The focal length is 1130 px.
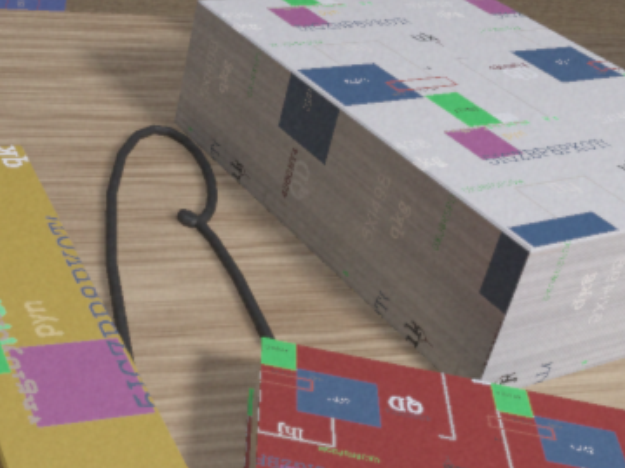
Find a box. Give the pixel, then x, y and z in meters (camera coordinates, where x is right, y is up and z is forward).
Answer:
(493,178), at (0.063, 0.020, 0.413)

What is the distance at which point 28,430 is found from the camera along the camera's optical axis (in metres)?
0.285

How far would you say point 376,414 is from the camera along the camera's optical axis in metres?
0.350

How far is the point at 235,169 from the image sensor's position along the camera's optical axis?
500 mm

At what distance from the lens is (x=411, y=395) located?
0.363m

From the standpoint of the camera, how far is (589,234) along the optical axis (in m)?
0.392

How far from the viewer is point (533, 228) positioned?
386 mm
